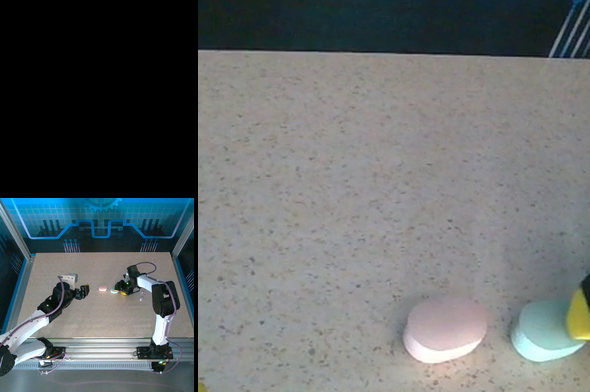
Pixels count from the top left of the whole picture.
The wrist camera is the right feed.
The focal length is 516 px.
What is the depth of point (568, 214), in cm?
49.2
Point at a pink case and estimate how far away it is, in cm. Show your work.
Position in the image: (445, 328)
Edge pixels: (404, 329), (486, 329)
Apparent span = 486 - 404 = 82 px
Real span ≈ 5.8 cm
Distance = focal length * real span / apparent span = 516 * 5.8 / 82 = 36.5 cm
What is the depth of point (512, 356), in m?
0.38
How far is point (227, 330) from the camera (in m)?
0.34
